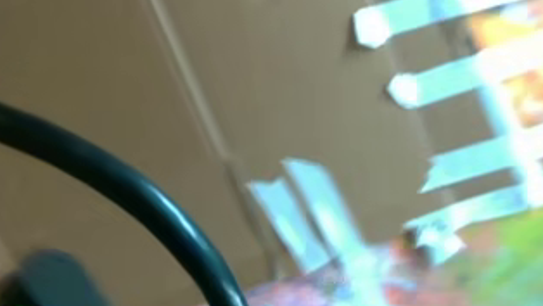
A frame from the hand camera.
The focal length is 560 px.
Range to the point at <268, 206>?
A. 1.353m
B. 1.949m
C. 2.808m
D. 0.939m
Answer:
D
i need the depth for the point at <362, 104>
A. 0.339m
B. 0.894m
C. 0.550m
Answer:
B
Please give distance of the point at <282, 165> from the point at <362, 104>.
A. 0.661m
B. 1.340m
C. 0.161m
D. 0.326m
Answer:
C
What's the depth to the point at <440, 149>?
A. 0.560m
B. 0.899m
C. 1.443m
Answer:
B
